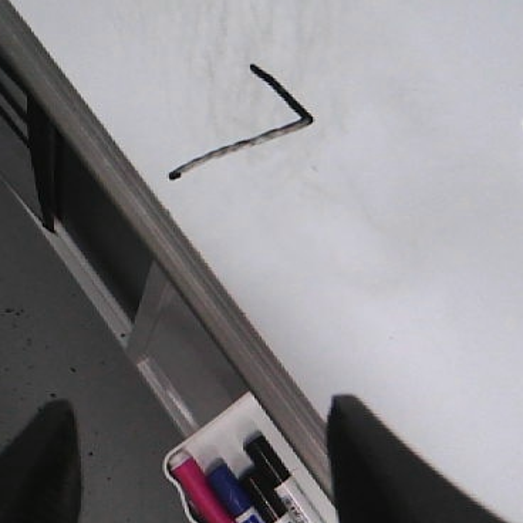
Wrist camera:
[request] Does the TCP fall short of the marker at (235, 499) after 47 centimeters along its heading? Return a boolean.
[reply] false
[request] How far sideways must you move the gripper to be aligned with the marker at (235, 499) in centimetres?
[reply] 1.9 right
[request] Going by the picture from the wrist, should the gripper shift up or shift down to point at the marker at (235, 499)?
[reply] down
